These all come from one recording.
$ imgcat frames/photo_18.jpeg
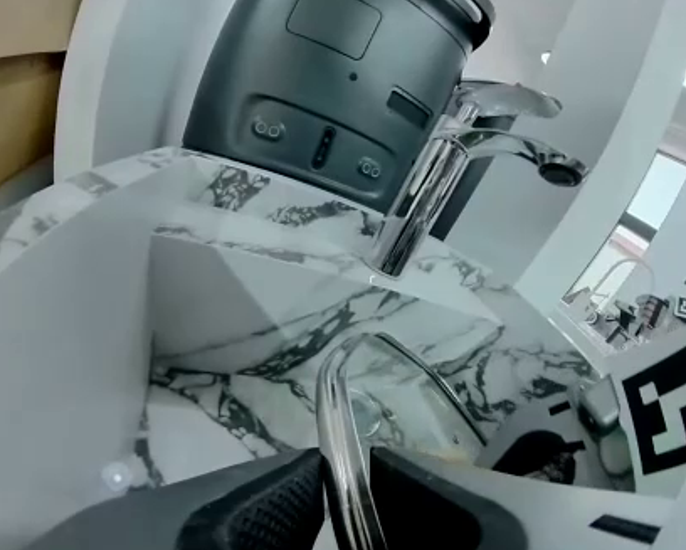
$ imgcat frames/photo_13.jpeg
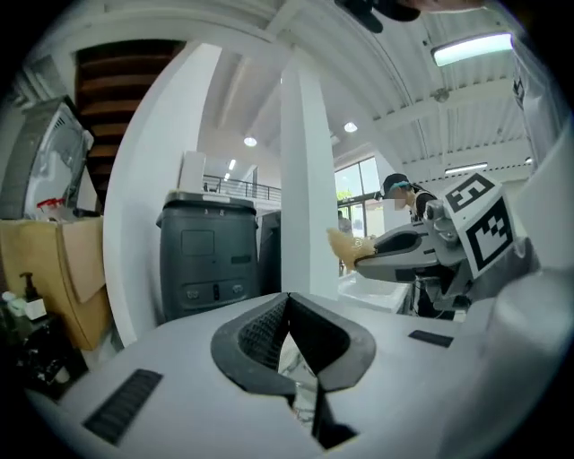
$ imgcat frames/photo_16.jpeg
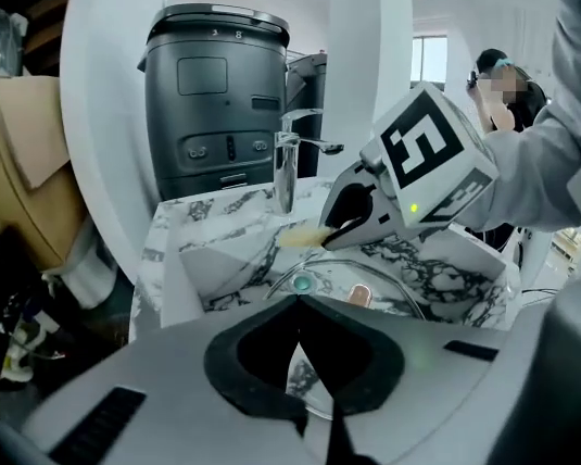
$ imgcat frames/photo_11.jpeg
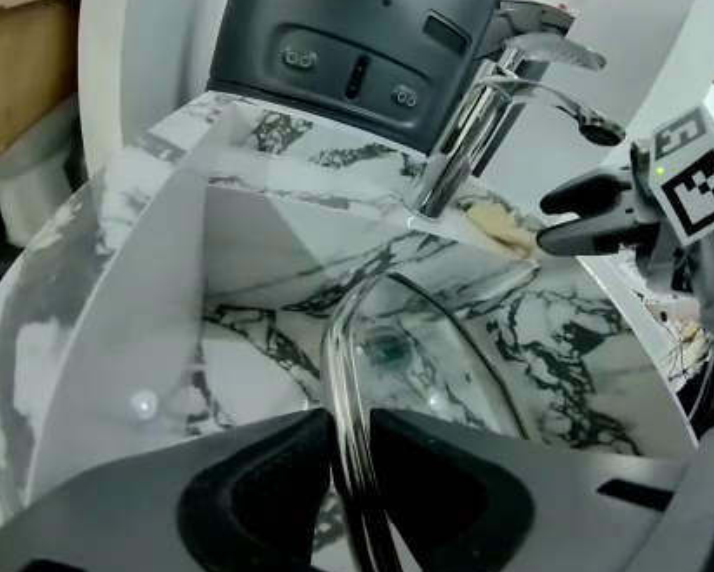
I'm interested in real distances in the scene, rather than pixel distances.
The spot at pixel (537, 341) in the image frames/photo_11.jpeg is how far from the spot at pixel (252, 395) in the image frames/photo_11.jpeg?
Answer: 35.3 centimeters or so.
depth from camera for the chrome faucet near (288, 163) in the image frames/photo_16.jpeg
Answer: 25.9 centimeters or so.
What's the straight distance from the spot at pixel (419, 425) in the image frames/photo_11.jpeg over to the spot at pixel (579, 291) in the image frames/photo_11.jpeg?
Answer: Best guess: 31.6 centimeters.
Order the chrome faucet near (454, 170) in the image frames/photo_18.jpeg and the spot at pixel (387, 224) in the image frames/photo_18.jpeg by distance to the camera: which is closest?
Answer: The chrome faucet near (454, 170) in the image frames/photo_18.jpeg, it seems.
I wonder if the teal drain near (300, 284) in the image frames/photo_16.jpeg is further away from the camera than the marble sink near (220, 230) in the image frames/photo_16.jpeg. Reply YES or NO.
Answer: YES
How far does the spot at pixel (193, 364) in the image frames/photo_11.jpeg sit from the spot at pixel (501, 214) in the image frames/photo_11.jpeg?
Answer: Roughly 40.3 centimeters.
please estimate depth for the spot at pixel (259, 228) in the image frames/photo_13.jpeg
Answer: Depth: 125.4 centimeters.
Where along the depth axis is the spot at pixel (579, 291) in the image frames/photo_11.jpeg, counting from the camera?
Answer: About 27.2 centimeters.
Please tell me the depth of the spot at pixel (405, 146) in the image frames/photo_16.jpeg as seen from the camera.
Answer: Roughly 9.0 centimeters.
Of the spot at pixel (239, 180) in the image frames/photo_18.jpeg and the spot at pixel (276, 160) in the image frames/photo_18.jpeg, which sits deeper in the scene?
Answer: The spot at pixel (276, 160) in the image frames/photo_18.jpeg is farther.
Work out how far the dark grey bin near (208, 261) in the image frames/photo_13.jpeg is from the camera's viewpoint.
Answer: Approximately 62.8 centimeters.
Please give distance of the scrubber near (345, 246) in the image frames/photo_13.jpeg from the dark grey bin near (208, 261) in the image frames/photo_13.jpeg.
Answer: About 67.4 centimeters apart.
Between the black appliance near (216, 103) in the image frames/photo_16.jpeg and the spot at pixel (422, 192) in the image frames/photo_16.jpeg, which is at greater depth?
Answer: It's the black appliance near (216, 103) in the image frames/photo_16.jpeg.
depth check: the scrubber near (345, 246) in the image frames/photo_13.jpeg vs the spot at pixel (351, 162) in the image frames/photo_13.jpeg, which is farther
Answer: The spot at pixel (351, 162) in the image frames/photo_13.jpeg is more distant.
